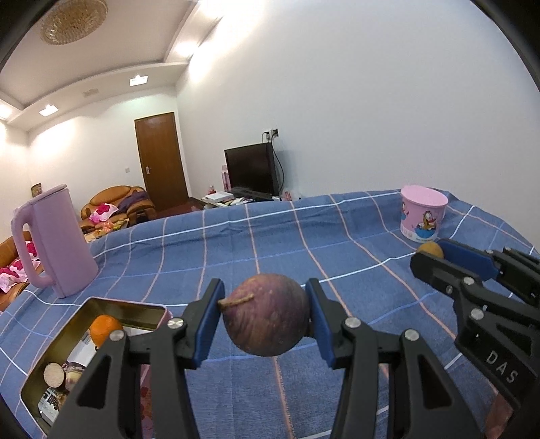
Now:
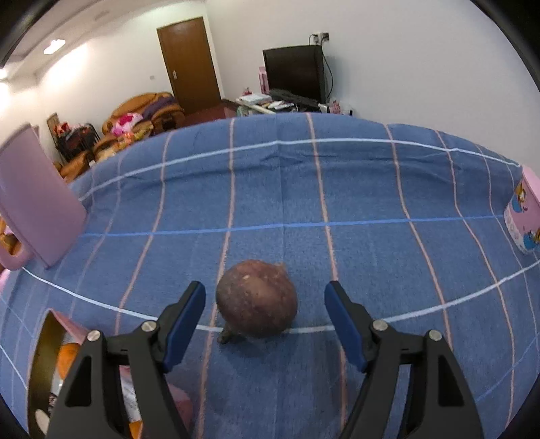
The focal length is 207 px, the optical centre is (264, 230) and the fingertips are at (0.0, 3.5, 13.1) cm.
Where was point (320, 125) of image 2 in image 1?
[252, 209]
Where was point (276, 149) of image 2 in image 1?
[227, 225]
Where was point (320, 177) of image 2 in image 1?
[252, 237]
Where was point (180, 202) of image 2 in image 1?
[174, 257]
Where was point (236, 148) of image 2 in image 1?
[206, 226]
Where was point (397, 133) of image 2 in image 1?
[298, 205]
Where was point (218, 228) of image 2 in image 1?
[198, 267]
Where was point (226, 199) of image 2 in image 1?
[202, 253]
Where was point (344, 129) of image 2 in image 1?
[266, 209]
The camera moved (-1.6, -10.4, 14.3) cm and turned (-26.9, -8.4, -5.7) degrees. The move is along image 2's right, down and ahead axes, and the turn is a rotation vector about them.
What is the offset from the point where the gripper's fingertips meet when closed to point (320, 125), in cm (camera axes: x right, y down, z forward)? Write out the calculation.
Same point in image 1: (252, 209)
Lens distortion: too large to triangulate
Depth ≈ 19.4 cm
Right of the camera ≈ 6.0 cm
Down from the camera ≈ -11.3 cm
Offset = (right, down, depth) - fingertips = (6.0, -11.3, 19.4) - (0.0, 3.5, 13.1) = (6.0, -14.8, 6.3) cm
Would closing now pinch that exact spot? no
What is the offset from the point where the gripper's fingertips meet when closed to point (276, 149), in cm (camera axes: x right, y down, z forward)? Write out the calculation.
Same point in image 1: (227, 225)
Lens distortion: too large to triangulate
Depth ≈ 19.7 cm
Right of the camera ≈ 1.2 cm
Down from the camera ≈ -8.2 cm
Offset = (right, down, depth) - fingertips = (1.2, -8.2, 19.7) - (0.0, 3.5, 13.1) = (1.2, -11.7, 6.6) cm
Would closing now pinch that exact spot? no
